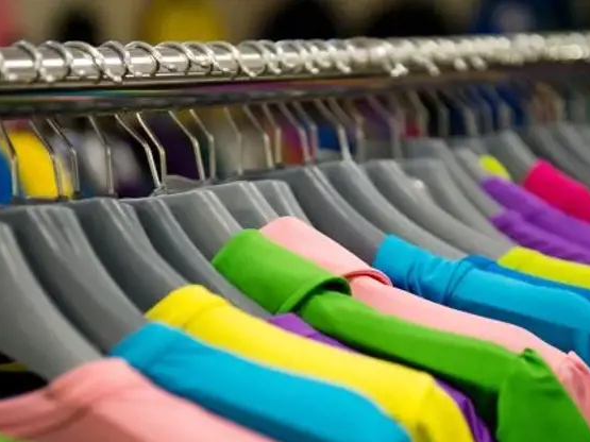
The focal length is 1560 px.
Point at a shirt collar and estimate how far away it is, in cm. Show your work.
Location: (273, 272)
Endpoints: (218, 253), (349, 293)
Size in pixels = sqrt((349 - 218)**2 + (293 - 253)**2) = 137 px
Physical size ~ 12.4 cm
Depth = focal length * physical size / size in pixels = 1560 * 12.4 / 137 = 141.2 cm
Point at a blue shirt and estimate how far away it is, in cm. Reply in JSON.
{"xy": [558, 332], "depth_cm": 147.4}
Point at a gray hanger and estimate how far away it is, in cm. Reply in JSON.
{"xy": [65, 259], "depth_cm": 133.4}
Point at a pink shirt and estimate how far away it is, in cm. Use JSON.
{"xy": [496, 335], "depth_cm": 139.0}
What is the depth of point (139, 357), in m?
1.233
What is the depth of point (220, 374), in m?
1.210
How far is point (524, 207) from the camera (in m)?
1.818
